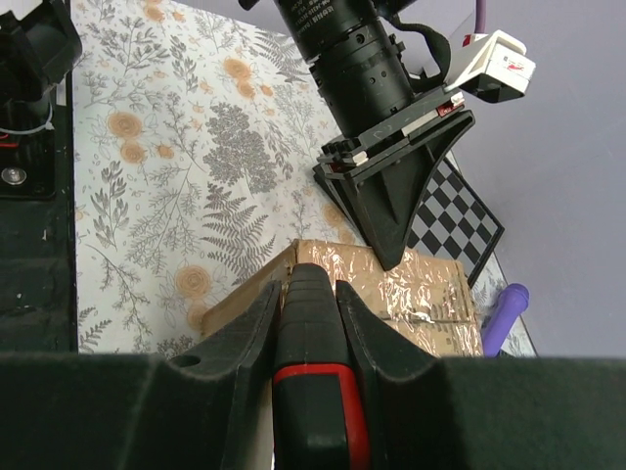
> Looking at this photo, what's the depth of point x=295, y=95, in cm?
65.6 cm
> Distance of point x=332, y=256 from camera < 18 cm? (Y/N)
N
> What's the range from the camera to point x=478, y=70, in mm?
253 mm
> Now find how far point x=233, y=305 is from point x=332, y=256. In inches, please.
4.9 in
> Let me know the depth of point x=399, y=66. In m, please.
0.255 m
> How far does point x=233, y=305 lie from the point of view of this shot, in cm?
34.1 cm
